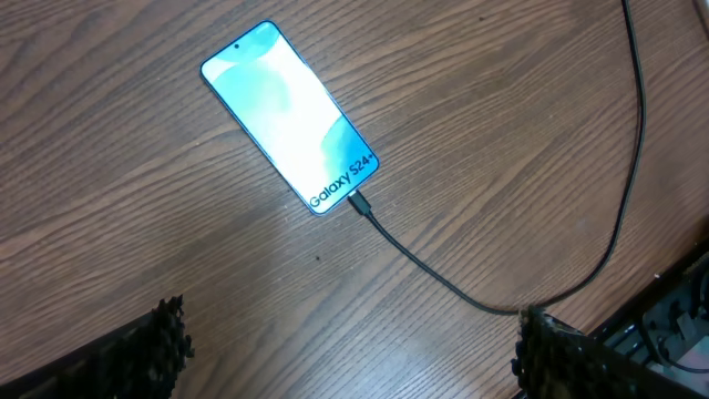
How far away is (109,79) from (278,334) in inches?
9.76

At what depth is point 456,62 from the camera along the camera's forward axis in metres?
0.35

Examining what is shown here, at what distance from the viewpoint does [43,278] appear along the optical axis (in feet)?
0.88

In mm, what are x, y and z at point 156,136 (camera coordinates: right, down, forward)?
(-159, -51, 287)

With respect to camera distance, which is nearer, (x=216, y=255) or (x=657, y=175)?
(x=216, y=255)

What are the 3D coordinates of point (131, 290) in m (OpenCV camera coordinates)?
(-0.178, 0.072, 0.284)

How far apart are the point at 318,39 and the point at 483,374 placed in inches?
14.13

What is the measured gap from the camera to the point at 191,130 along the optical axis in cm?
29.3

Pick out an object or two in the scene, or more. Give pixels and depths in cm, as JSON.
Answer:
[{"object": "phone", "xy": [290, 115], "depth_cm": 30.5}]

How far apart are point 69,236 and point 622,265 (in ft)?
1.76

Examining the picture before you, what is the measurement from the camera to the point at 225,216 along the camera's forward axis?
0.30 m

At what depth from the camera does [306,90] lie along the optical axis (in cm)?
30.7

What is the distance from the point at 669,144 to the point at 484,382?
34.9 centimetres

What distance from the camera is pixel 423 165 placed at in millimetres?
343

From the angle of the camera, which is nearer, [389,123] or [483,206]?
[389,123]

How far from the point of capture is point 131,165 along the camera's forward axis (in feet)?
0.93

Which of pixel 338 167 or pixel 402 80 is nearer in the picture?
pixel 338 167

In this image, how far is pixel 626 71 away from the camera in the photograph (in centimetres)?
40.0
